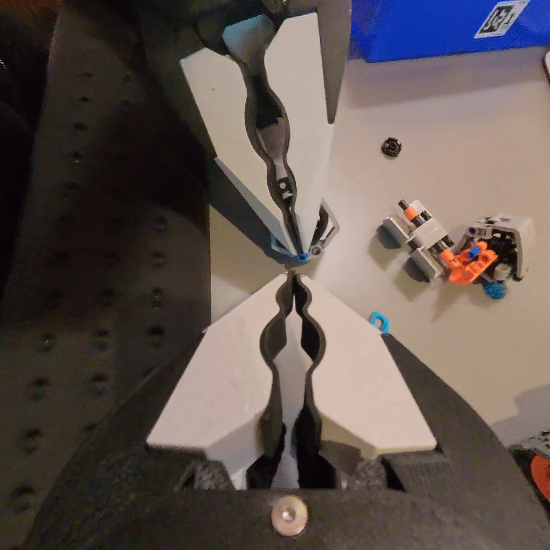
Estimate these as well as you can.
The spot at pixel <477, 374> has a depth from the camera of 7 in.
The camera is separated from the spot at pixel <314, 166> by 6 in.
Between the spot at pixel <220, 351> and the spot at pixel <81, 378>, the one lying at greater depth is the spot at pixel <81, 378>.
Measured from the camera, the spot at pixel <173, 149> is 8 in away.
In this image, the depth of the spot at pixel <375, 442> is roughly 2 in.
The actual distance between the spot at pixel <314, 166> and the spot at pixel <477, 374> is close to 7 in.
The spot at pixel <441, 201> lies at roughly 10 in from the camera.
